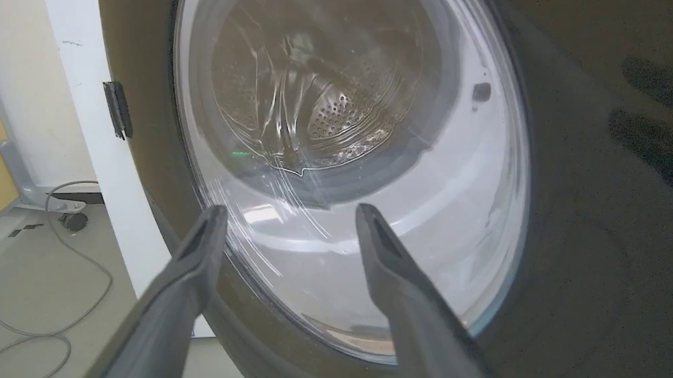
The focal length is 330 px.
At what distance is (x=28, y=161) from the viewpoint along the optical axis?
2.820 ft

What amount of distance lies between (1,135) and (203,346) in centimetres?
82.2

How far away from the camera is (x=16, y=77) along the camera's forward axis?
74.1 centimetres

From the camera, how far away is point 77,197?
3.061 feet

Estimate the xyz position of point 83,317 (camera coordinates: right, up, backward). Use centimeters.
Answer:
(-54.1, -27.7, -62.4)

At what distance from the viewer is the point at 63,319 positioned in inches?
24.18

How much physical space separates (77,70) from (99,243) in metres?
0.677

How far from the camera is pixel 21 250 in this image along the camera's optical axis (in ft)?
2.547

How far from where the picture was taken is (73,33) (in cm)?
31.1

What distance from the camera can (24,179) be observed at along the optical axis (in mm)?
840

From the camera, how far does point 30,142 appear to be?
834mm

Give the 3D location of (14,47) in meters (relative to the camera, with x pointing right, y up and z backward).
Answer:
(-0.807, 0.360, -0.705)

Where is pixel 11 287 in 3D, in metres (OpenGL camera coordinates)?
(-0.777, -0.238, -0.668)

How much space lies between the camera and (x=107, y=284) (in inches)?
27.79

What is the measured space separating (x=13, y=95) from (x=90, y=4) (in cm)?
77.5
